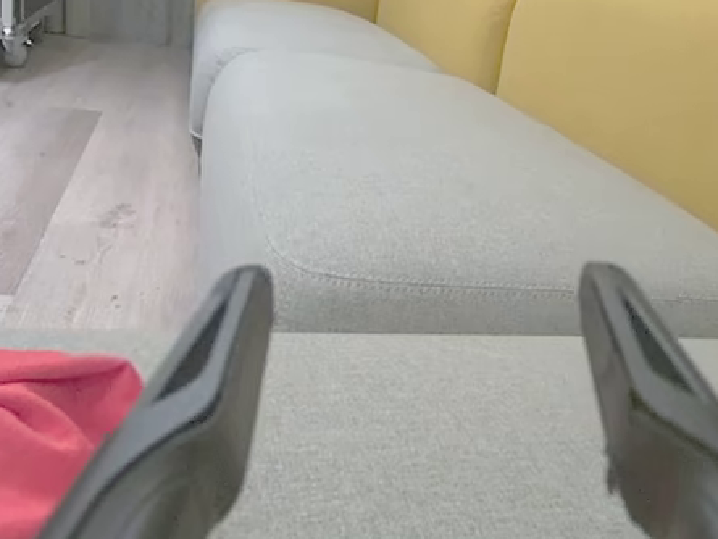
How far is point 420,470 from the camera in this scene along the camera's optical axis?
327 mm

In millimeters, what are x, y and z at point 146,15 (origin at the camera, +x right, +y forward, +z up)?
(-910, 3431, 1098)

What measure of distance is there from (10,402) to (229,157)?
750 millimetres

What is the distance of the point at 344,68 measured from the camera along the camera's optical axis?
143.8 cm

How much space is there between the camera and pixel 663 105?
3.577ft

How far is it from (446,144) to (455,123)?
15.9 centimetres

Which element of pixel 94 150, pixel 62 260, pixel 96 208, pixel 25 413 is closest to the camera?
pixel 25 413

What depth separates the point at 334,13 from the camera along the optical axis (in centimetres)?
252.2

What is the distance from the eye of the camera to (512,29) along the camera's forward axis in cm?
164.9

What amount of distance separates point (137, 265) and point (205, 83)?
56.7cm

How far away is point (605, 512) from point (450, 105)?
3.284ft

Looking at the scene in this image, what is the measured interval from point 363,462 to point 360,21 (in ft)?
7.648

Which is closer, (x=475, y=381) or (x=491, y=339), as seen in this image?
(x=475, y=381)

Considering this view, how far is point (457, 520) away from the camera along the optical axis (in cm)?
30.0

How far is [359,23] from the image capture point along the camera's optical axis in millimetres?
2380

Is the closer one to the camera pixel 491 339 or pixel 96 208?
pixel 491 339

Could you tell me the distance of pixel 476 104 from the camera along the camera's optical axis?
1351mm

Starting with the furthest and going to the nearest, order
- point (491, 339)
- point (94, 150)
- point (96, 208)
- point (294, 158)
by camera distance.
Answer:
1. point (94, 150)
2. point (96, 208)
3. point (294, 158)
4. point (491, 339)

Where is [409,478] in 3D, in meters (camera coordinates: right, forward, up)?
(0.021, 0.322, -0.084)

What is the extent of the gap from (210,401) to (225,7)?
2395mm

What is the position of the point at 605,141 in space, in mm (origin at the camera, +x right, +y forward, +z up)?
(397, 1231, 205)

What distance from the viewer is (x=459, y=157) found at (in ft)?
2.979
